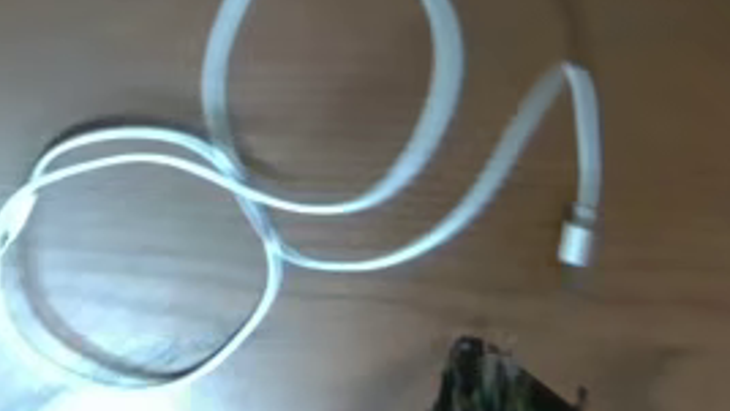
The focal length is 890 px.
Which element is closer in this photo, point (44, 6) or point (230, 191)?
point (44, 6)

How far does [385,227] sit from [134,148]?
0.322ft

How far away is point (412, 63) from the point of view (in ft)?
1.08

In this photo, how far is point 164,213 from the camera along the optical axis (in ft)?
1.08

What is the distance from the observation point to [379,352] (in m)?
0.36

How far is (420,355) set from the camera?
1.178 feet

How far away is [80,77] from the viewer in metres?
0.31

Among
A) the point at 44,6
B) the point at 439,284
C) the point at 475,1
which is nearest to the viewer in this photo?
the point at 44,6

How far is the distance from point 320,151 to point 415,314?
0.241ft

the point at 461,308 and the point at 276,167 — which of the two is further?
the point at 461,308

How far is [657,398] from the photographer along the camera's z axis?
37.9 centimetres

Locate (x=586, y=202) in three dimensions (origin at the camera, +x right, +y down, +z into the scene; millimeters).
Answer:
(79, -2, 354)

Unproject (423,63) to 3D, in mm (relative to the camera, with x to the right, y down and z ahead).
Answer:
(20, -52, 331)

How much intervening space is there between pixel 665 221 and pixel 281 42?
0.16 m

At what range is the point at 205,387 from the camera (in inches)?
13.70

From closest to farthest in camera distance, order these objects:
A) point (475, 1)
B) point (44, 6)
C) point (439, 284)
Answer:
point (44, 6), point (475, 1), point (439, 284)

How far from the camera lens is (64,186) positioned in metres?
0.32

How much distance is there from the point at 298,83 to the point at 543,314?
0.13 m

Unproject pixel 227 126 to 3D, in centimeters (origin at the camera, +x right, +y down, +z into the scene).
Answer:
(-5.1, -2.9, 32.4)

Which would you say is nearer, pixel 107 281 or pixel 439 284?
pixel 107 281

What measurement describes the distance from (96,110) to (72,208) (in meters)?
0.04

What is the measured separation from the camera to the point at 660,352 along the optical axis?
374 mm

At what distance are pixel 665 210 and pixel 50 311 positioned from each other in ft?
0.77
